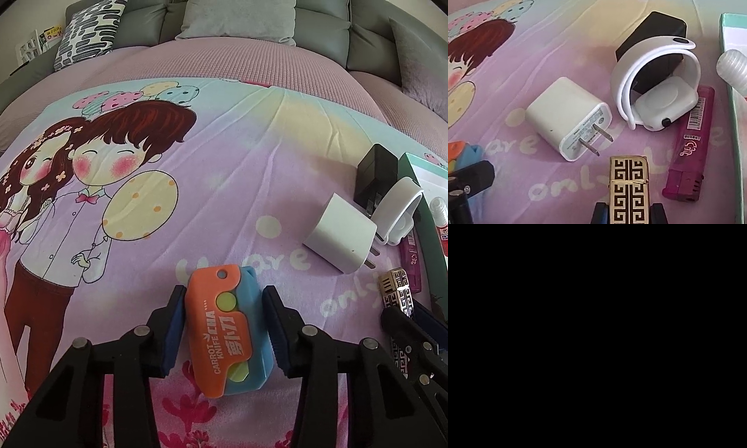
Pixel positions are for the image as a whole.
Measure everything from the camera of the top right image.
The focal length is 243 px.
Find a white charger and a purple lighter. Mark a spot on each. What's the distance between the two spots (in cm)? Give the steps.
White charger: at (569, 117), depth: about 14.1 cm
Purple lighter: at (690, 140), depth: about 13.6 cm
Offset across the image: about 7.3 cm
Depth offset = 14.1 - 13.6 = 0.5 cm
Distance = sqrt(offset across the image^2 + depth offset^2) = sqrt(7.3^2 + 0.5^2) = 7.3 cm
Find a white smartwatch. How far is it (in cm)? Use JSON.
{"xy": [657, 89], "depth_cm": 15.5}
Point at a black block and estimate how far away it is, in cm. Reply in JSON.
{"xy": [653, 30], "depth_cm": 15.3}
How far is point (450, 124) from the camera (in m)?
0.191
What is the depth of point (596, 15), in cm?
23.8
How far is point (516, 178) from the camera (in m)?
0.151
